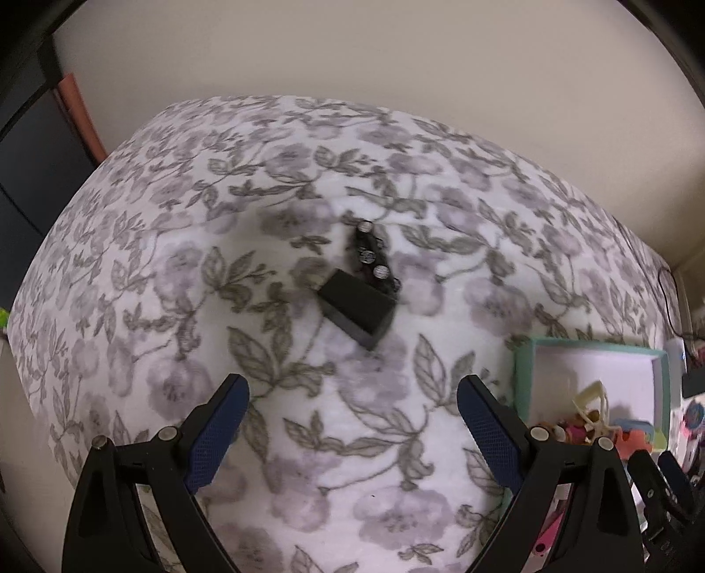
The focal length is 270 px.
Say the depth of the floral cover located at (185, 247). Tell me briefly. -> 9.4 in, roughly.
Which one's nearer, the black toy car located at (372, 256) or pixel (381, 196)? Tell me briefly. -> I'd say the black toy car located at (372, 256).
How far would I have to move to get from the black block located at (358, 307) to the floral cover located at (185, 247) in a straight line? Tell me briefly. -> I'd say 7.8 in.
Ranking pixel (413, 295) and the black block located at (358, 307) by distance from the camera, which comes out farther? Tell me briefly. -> Pixel (413, 295) is further.
